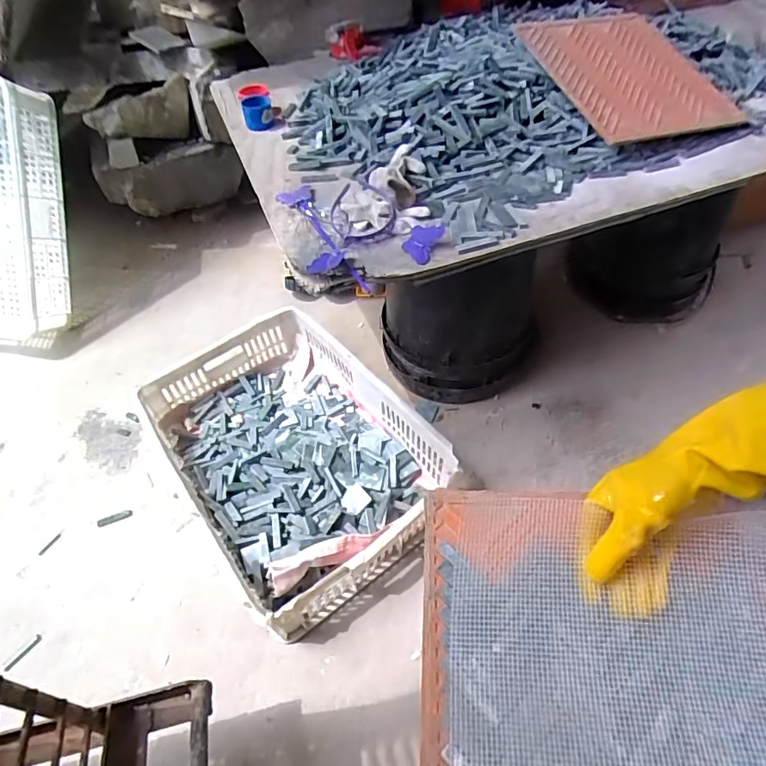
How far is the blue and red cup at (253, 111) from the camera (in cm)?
91.9
